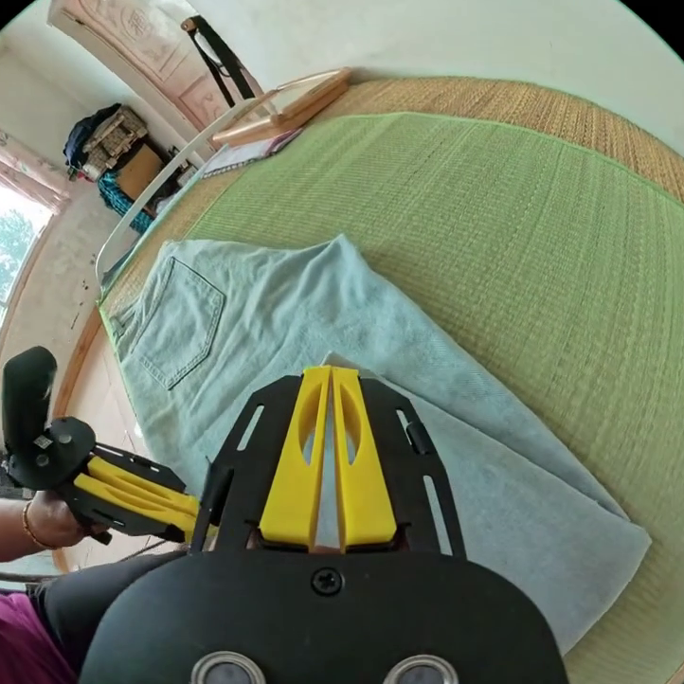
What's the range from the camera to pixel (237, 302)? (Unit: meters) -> 0.419 m
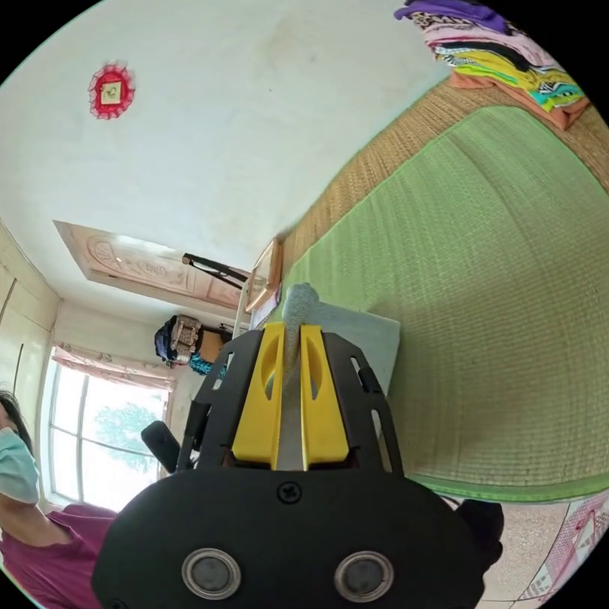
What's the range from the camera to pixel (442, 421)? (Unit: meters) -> 0.308 m
